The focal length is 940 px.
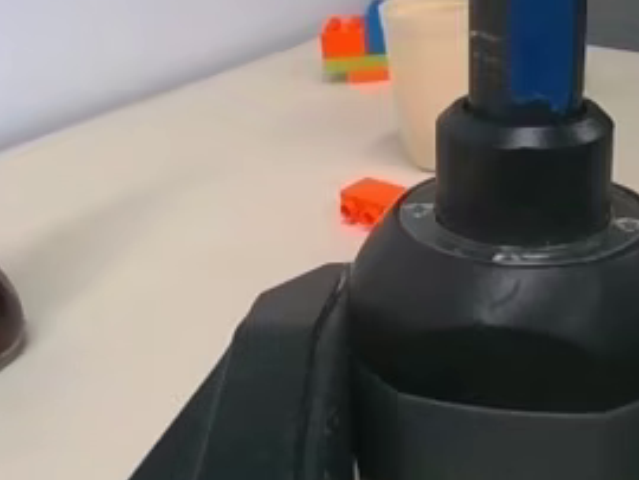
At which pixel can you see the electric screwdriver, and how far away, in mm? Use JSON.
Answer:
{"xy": [517, 417], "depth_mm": 78}

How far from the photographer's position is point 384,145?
0.561 meters

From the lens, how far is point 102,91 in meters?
0.737

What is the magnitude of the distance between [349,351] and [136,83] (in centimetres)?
69.5

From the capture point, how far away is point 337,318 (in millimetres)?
87

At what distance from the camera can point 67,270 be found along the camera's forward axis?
0.474m

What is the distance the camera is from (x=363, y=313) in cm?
8.6

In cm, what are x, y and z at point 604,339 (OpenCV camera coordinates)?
(2.4, 0.8, 7.6)

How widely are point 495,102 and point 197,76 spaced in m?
0.740

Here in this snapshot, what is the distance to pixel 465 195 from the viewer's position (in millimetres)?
82

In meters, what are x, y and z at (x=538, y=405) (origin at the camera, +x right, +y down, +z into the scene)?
(0.018, 0.014, 0.077)

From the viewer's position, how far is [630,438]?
7.9cm

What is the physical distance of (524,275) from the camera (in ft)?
0.254

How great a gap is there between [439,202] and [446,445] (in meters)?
0.022

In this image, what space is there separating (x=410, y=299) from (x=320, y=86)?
627 mm
